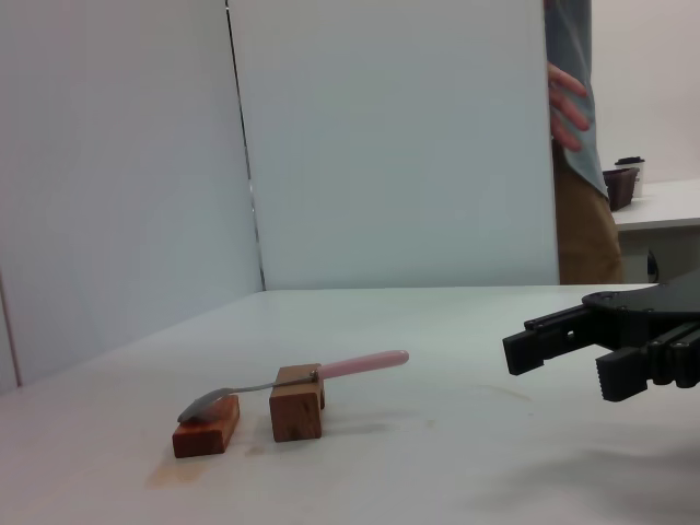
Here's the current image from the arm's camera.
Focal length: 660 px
Q: which is nearer, point (576, 416) or point (304, 20)
Return JSON.
A: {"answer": "point (576, 416)"}
Q: At what distance from the camera does point (84, 106) appear? In mm, please. Return JSON.
A: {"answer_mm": 649}
Q: Say how far point (84, 106) is from point (345, 412). In mm, please. Return JSON.
A: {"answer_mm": 414}
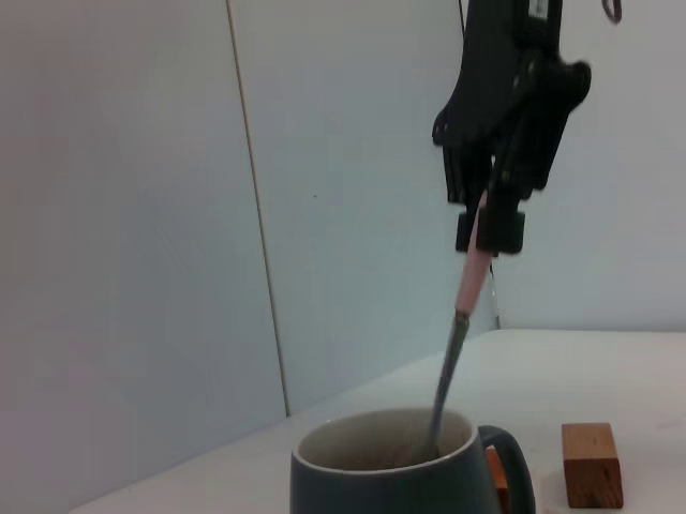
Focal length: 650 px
Q: which is nearer, point (66, 490) or point (256, 119)
Return JSON.
A: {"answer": "point (66, 490)"}
Q: At what distance from the camera does point (100, 38) appear? In mm, please. Return JSON.
A: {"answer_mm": 489}
Q: Say how far point (256, 119) is from point (585, 253). In mm, please. Return JSON.
A: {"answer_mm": 445}
